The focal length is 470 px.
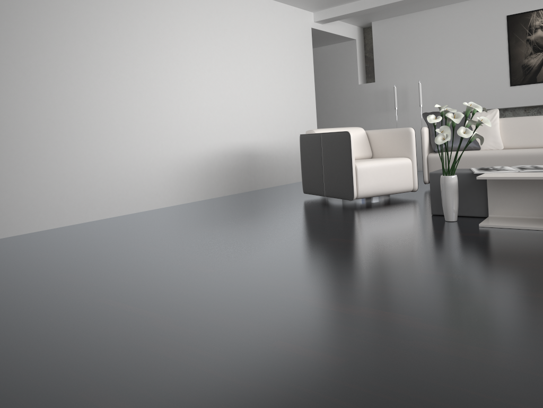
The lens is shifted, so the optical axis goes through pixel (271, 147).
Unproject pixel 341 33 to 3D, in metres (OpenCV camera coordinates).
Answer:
(1.16, -1.89, 7.73)

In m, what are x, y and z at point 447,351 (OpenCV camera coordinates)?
(0.50, 0.58, 1.32)

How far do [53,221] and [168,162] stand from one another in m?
1.30

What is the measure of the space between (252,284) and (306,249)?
2.08 feet

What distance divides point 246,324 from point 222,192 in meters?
3.86

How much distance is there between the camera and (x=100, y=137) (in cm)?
424

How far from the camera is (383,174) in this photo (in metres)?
4.20

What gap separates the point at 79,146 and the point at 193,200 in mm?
1422

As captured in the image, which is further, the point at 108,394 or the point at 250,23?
the point at 250,23

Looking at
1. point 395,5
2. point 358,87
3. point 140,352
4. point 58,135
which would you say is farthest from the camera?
point 358,87

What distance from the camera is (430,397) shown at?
43.4 inches

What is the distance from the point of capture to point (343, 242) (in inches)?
108

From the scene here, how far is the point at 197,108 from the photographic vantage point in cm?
518

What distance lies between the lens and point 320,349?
1.39 m

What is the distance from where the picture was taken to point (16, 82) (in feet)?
12.1

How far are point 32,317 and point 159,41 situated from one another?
11.4 ft

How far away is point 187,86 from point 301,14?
2.57 m

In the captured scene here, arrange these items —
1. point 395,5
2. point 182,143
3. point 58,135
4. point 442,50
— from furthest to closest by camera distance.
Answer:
point 442,50
point 395,5
point 182,143
point 58,135

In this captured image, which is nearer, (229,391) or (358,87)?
(229,391)

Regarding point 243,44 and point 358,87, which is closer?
point 243,44

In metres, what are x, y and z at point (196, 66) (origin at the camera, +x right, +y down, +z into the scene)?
(-0.83, -0.90, 5.19)

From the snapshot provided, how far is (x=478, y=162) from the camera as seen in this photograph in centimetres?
464

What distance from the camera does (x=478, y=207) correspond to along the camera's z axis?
3238mm
